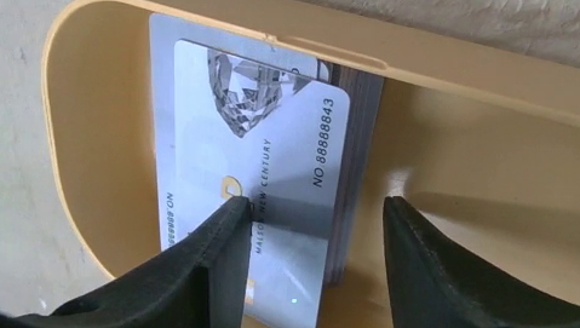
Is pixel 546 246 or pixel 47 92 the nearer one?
pixel 546 246

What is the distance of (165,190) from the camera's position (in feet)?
0.550

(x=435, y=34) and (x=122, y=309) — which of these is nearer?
(x=122, y=309)

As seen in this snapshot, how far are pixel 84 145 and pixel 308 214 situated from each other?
84 millimetres

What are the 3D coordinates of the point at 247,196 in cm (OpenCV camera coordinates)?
(-1.1, 0.9, 14.7)

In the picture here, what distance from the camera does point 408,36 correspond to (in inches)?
4.72

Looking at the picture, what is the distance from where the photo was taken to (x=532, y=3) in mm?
121

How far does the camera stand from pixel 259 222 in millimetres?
148

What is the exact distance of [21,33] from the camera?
229mm

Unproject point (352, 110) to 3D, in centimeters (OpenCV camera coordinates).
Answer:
(1.5, -1.3, 12.4)

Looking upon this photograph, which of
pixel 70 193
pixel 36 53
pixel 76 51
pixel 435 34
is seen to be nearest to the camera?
pixel 435 34

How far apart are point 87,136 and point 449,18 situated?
0.393 ft

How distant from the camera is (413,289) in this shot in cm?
10.3

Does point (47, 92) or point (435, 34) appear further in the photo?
point (47, 92)

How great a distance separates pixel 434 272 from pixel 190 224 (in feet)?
0.314

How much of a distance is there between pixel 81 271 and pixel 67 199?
115mm

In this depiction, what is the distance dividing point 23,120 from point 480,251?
21.3cm

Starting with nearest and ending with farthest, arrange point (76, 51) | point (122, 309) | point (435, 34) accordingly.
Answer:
point (122, 309)
point (435, 34)
point (76, 51)

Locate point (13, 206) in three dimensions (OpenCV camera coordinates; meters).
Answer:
(-0.147, 0.023, 0.290)

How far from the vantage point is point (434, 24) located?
0.442ft

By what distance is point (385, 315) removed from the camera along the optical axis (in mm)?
172

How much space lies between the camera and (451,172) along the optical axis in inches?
5.66

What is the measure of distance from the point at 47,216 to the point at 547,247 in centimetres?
23.7
